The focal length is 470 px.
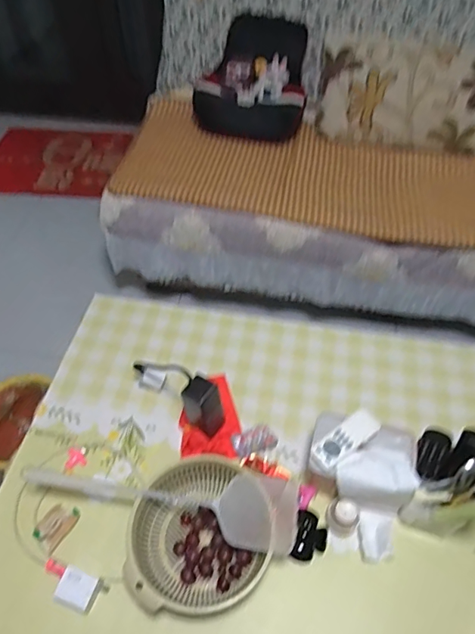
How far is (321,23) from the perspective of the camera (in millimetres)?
1686

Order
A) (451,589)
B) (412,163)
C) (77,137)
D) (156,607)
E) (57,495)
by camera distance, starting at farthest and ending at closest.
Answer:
(77,137), (412,163), (57,495), (451,589), (156,607)

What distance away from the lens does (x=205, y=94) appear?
1662 mm

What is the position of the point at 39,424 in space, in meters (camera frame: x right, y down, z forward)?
(-0.381, 0.206, 0.907)

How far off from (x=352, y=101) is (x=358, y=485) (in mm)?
1336

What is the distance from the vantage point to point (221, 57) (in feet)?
5.729

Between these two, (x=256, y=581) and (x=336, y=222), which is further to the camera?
(x=336, y=222)

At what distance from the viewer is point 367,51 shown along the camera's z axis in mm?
1590

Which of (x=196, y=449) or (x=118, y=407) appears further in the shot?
(x=118, y=407)

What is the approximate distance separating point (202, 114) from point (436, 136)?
0.809 meters

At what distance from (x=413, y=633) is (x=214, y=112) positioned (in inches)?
62.27

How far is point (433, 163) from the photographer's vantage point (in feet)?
5.226

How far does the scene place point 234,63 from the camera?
1668 millimetres

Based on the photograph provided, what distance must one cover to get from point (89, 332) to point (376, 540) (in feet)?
2.321

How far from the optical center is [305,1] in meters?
1.691

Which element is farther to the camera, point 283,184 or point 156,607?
point 283,184

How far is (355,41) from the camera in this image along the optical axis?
1605mm

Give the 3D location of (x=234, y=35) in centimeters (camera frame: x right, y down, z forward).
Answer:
(-1.2, -100.5, 168.1)

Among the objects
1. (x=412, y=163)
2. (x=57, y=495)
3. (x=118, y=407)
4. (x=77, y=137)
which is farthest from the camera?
(x=77, y=137)

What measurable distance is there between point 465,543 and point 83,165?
7.363 ft

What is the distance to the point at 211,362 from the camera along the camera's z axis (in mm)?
1008

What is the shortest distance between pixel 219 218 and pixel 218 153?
13.14 inches

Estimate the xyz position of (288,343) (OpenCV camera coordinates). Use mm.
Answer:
(112, 57, 1032)
